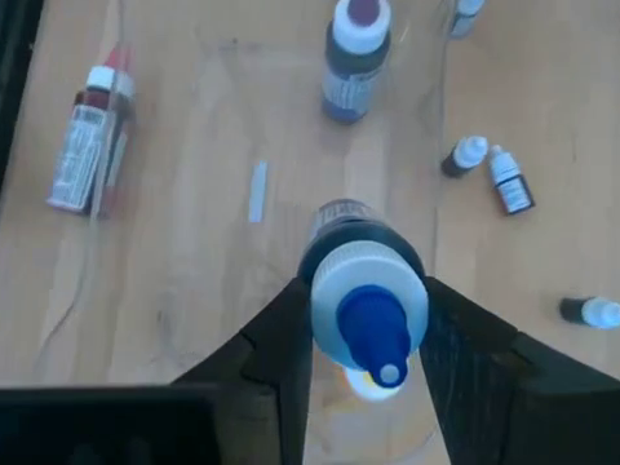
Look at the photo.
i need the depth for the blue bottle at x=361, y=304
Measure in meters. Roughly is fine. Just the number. 0.09
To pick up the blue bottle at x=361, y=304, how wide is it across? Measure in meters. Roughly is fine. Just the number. 0.04
